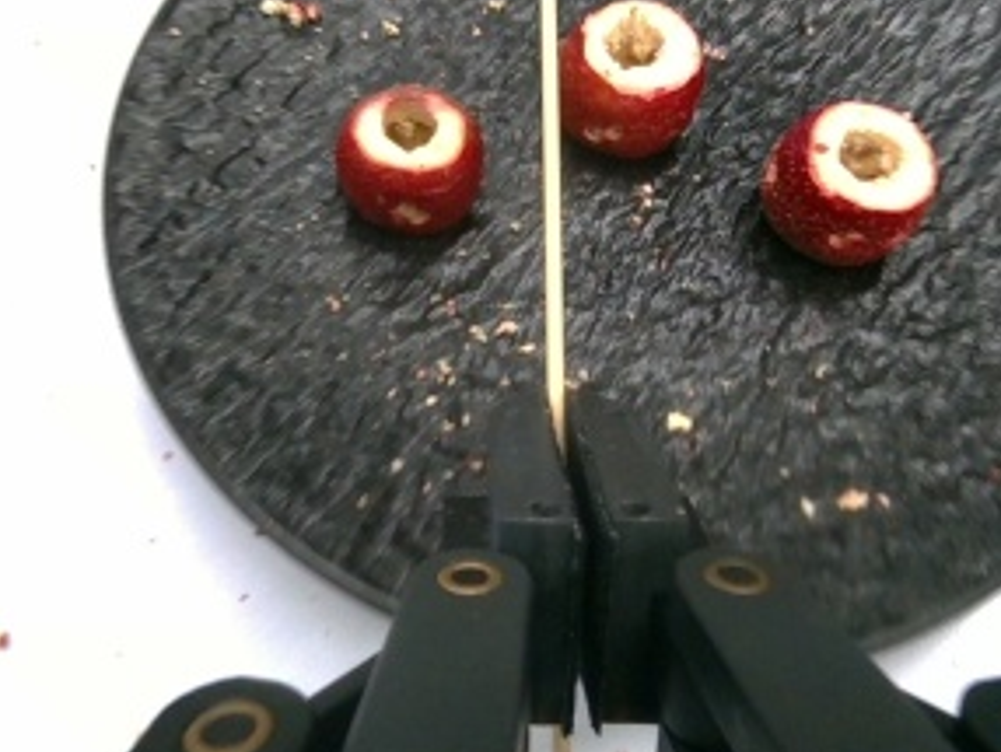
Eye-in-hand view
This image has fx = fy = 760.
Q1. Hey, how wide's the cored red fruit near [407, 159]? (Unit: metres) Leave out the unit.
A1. 0.028

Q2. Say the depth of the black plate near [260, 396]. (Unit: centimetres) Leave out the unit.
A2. 13.4

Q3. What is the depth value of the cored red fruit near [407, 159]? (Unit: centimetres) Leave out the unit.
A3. 14.3

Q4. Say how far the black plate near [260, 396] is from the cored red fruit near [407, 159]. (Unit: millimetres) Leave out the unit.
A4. 52

